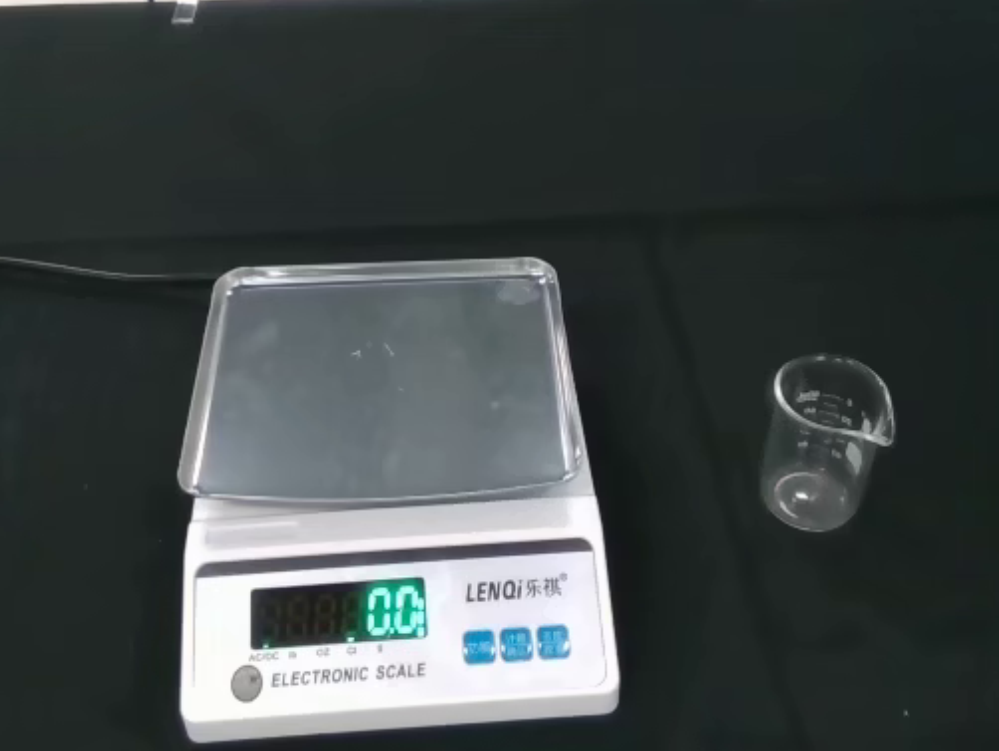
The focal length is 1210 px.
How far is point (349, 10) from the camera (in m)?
1.02
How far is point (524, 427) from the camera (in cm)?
57.8
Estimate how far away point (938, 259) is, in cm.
77.4
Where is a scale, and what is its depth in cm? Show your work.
Pixel: (395, 546)
Edge pixels: (193, 507), (590, 480)
Apparent size = √((590 − 193)² + (507 − 480)²) = 398 px
Actual size ≈ 18.2 cm
Distance = focal length × actual size / apparent size = 1210 × 18.2 / 398 = 55.3 cm
